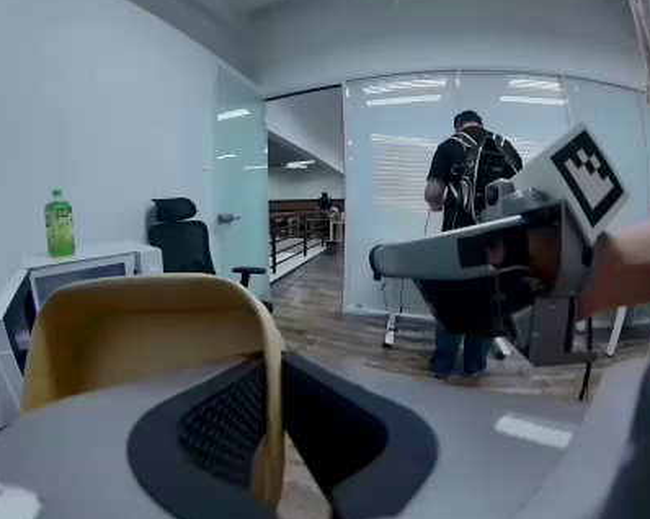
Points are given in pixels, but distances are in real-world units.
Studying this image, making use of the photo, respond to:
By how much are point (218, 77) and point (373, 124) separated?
151.8 centimetres

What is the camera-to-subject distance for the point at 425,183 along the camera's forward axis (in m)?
2.17

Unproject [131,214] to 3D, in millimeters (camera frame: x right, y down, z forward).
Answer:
(-1137, -252, 1161)

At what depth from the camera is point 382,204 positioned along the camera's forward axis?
2301mm

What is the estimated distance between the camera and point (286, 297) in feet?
9.80

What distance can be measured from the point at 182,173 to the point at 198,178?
165mm

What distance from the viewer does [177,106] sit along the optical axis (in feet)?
4.45

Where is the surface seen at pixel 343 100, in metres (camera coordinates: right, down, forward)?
(0.236, -1.588, 2.194)

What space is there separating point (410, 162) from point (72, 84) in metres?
2.55

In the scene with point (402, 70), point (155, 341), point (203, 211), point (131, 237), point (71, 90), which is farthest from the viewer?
point (402, 70)

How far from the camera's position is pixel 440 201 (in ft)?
5.28

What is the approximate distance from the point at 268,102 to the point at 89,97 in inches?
87.25

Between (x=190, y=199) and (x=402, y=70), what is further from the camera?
(x=402, y=70)

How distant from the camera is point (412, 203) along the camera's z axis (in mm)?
2227

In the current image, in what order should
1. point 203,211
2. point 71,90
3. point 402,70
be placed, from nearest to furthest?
point 71,90
point 203,211
point 402,70

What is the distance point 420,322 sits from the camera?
2355 mm

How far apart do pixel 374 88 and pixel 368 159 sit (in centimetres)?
72.2

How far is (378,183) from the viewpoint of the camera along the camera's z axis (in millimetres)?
2279

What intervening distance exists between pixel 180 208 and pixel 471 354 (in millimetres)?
2176

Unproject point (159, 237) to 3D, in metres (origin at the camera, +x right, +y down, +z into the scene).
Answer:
(-0.941, -0.114, 1.200)

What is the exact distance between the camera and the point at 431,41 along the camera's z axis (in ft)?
6.07

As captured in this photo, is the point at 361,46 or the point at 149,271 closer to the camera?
the point at 149,271

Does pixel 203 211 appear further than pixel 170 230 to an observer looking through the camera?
Yes
